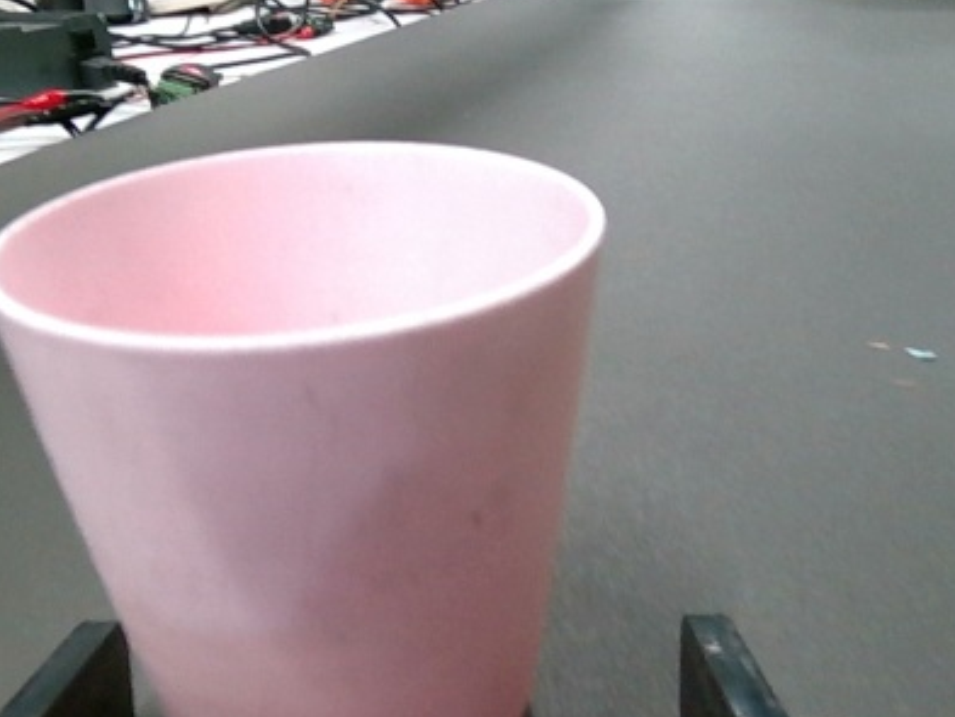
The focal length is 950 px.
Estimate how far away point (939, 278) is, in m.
0.30
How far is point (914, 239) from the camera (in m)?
0.34
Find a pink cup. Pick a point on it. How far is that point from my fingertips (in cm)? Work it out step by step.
Where the fingertips would meet: at (410, 682), depth ~ 16.4 cm
Pink cup: at (304, 475), depth ~ 9.4 cm
Forward = object depth - fingertip depth = 9.4 - 16.4 = -7.0 cm
Right of the fingertips ~ -0.6 cm
Down from the fingertips ~ -4.7 cm
Distance = sqrt(forward**2 + right**2 + down**2) = sqrt((-7.0)**2 + (-0.6)**2 + (-4.7)**2) = 8.5 cm
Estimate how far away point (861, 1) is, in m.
1.00
